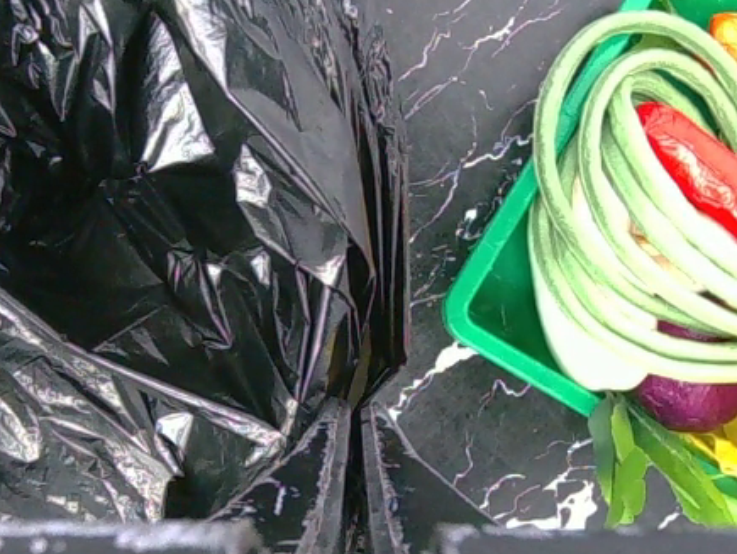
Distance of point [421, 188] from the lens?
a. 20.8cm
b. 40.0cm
b
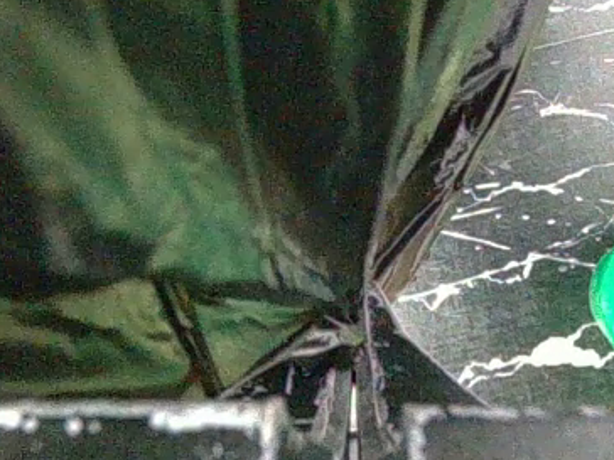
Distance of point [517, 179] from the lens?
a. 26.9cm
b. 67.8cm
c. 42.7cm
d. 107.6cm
a
